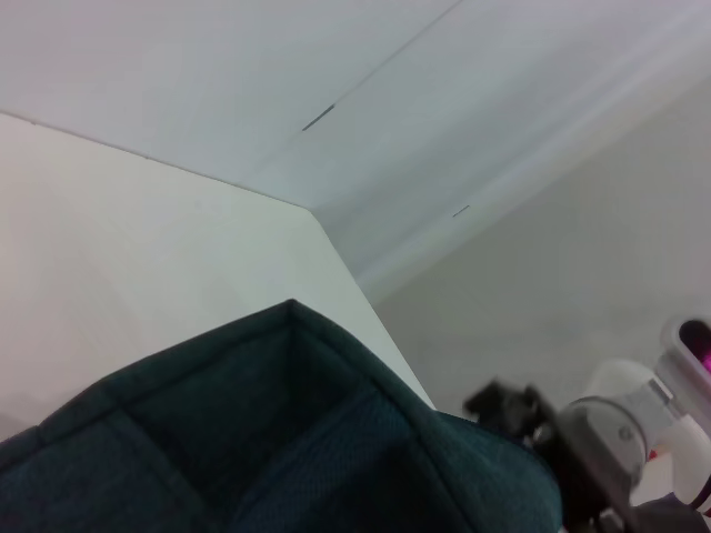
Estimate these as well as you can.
Find which of the spot at (683, 267) and the spot at (613, 54) lies farther from the camera.
Options: the spot at (613, 54) | the spot at (683, 267)
-> the spot at (683, 267)
Tell me by how much the spot at (412, 265) is farther from the camera than the spot at (342, 265).
Options: 1.44 meters | 0.73 meters
-> 0.73 meters
Is the spot at (581, 210) at less than 3 meters from the camera?
Options: Yes | No
-> Yes
What is the distance between the camera and the spot at (449, 393)?
Options: 1.12 meters | 3.00 meters | 4.92 meters | 1.83 meters
-> 1.83 meters
Find the distance between the spot at (368, 69) and the camera.
Options: 0.70 meters | 0.08 meters | 0.34 meters | 0.17 meters
-> 0.70 meters
